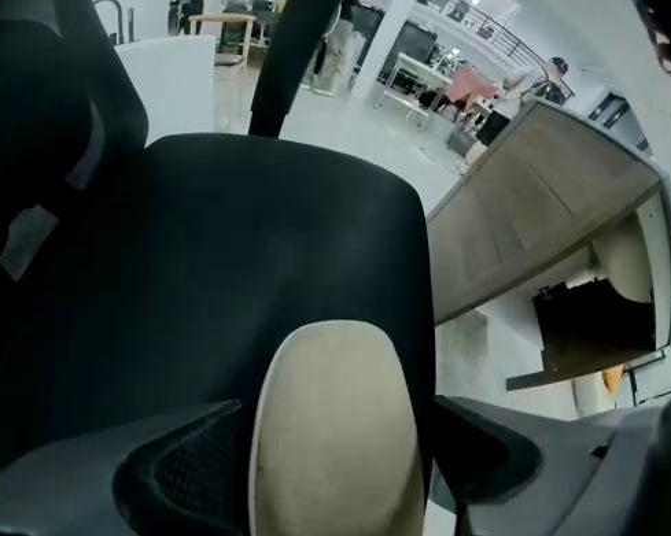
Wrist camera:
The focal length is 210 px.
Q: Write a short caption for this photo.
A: A close wrist-camera view of a black chair seat in a bright, cluttered indoor workspace.
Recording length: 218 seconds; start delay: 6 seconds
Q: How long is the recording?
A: 218 seconds
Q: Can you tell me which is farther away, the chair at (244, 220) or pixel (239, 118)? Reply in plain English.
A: Probably pixel (239, 118).
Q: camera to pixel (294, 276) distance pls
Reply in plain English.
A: Depth: 18.5 centimeters.
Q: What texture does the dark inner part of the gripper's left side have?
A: A fine mesh or grid of small dots
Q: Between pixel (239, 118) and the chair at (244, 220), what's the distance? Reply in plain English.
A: 162.3 centimeters
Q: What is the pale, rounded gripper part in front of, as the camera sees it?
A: It is in front of the black chair seat.
